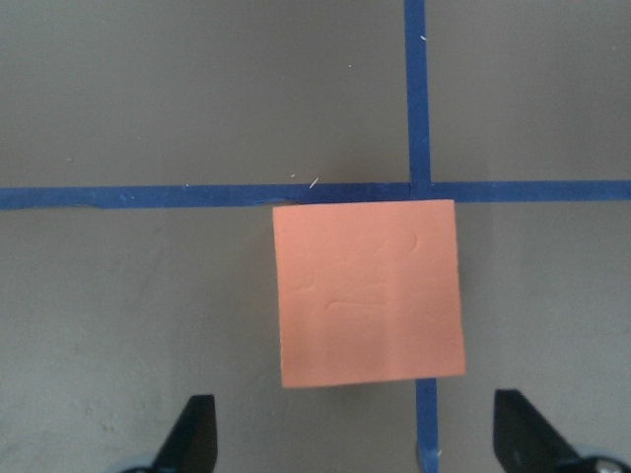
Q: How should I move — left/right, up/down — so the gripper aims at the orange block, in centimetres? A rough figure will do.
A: 1 to the right, 4 up
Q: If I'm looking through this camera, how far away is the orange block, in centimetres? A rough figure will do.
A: 15
